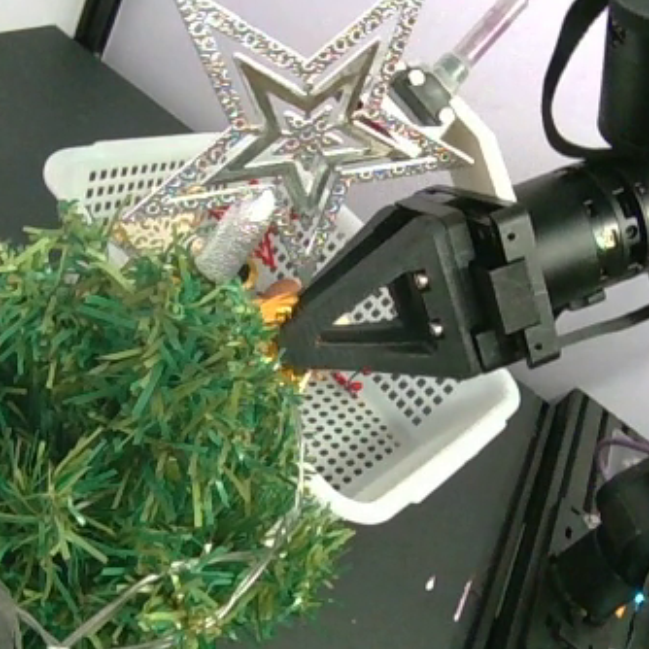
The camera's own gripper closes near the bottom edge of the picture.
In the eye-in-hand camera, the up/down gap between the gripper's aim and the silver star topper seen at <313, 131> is 1.6 inches up.
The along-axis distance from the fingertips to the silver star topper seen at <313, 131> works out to 4.7 inches.
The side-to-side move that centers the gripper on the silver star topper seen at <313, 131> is 0.2 inches to the left.
